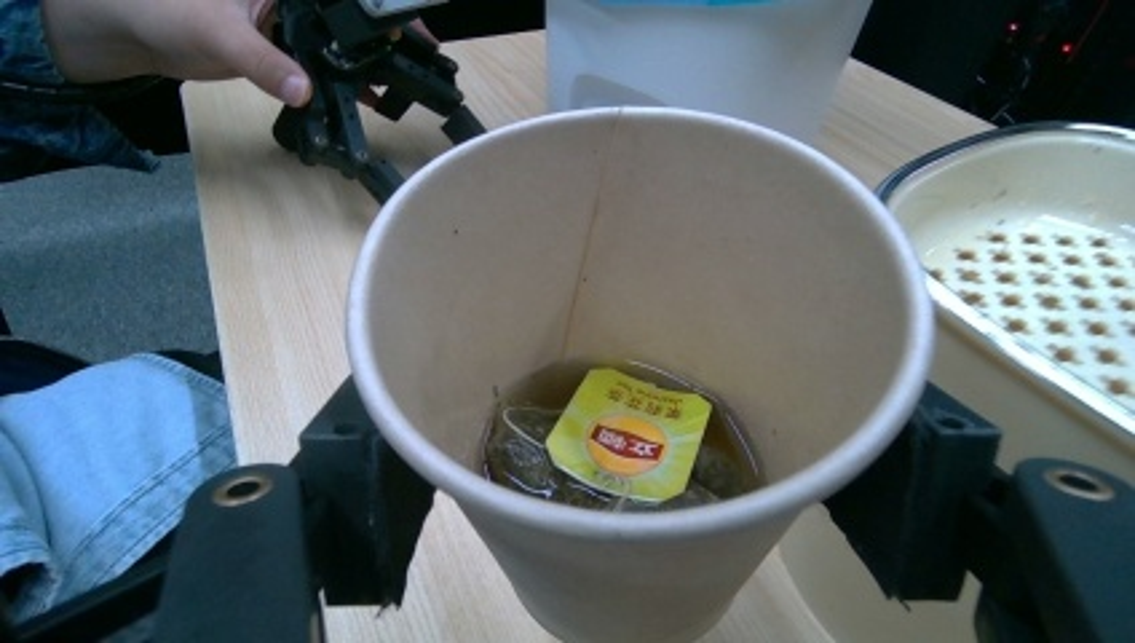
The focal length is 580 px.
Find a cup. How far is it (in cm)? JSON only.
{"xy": [742, 60], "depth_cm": 28.4}
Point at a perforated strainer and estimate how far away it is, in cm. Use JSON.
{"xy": [1010, 204], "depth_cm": 19.3}
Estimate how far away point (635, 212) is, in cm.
12.6
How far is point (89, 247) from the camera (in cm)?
130.7
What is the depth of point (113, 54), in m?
0.309
